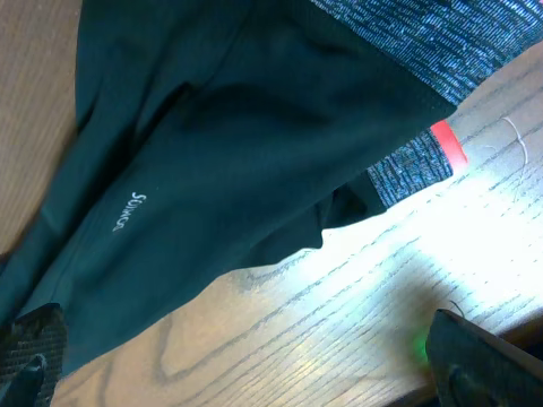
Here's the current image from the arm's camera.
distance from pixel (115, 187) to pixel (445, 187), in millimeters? Looks like 194 mm.
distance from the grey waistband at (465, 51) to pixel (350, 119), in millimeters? Looks like 45 mm.
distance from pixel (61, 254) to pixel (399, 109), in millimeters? Looks like 236 mm.
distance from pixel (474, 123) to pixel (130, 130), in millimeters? Looks like 192 mm.
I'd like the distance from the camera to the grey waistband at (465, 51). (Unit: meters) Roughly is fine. Looks like 0.13 m.
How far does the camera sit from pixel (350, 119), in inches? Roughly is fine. Pixel (350, 119) sits about 6 in away.
